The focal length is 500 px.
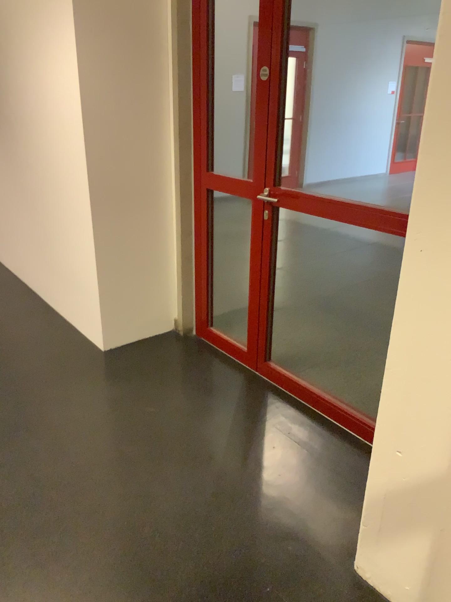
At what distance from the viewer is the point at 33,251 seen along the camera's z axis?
4031 mm

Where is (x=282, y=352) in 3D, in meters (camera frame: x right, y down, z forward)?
(0.36, 0.37, 3.19)

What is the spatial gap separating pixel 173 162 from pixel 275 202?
2.75ft

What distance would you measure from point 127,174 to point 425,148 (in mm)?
2017

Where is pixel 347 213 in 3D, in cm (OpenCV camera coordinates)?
(53, -35, 217)

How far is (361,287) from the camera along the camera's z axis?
4199 millimetres

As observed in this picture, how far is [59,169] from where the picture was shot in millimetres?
3154

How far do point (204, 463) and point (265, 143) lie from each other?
1.54 metres

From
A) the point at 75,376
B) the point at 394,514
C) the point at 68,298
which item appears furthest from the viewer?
the point at 68,298

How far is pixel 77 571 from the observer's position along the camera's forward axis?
1.71 m

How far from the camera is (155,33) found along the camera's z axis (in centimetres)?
274

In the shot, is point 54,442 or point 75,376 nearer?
point 54,442

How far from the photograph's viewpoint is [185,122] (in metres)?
2.88

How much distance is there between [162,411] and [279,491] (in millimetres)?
776

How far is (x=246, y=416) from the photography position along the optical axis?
2.55 meters

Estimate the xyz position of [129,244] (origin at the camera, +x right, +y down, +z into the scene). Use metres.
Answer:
(-0.58, -0.30, 3.06)

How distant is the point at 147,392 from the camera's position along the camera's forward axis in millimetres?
2742

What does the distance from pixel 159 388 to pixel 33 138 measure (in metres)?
1.82

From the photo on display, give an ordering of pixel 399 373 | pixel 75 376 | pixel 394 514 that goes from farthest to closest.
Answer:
pixel 75 376 → pixel 394 514 → pixel 399 373

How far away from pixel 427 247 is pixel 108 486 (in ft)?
5.18

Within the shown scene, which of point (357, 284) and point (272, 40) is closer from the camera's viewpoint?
point (272, 40)

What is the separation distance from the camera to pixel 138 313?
326cm

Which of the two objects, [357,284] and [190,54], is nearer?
[190,54]
